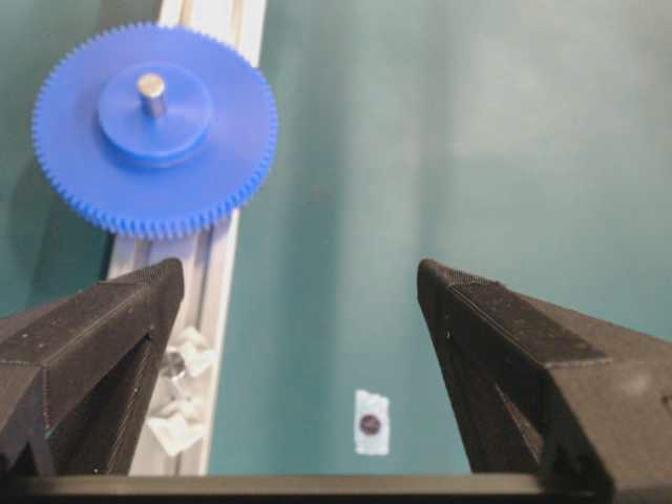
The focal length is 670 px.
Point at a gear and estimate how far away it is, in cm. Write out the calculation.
Position in the image: (160, 165)
Endpoints: (33, 131), (276, 131)
Size in the image = 276 - 33 = 243 px
Actual size ≈ 11.8 cm
Depth = focal length * actual size / size in the image = 670 * 11.8 / 243 = 32.5 cm
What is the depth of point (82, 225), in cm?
36.6
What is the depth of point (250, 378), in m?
0.340
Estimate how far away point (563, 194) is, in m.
0.418
